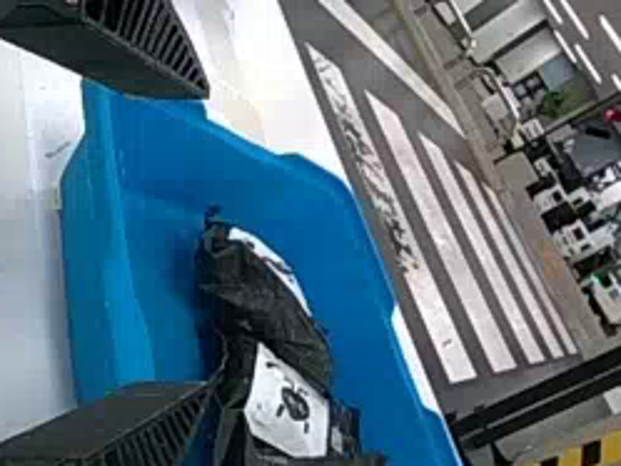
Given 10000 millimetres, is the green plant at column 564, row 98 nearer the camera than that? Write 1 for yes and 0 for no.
1
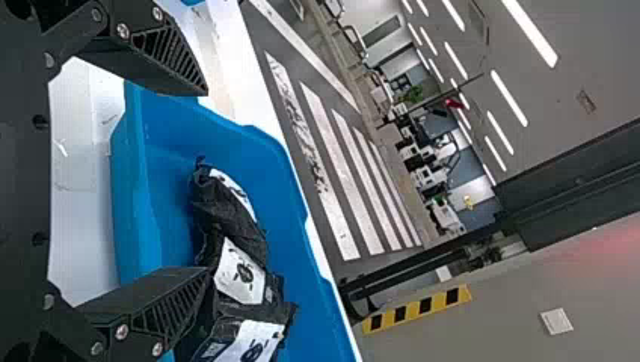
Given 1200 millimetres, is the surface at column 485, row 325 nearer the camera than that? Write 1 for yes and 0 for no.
0
